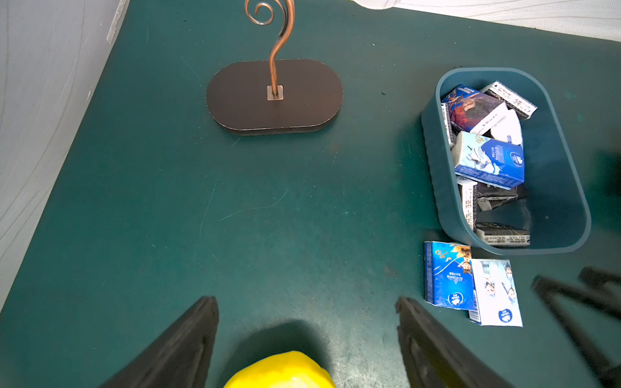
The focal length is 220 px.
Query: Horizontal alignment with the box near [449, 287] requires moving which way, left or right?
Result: right
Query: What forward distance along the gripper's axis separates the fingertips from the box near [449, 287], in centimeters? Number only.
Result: 12.6
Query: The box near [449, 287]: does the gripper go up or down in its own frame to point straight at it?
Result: down
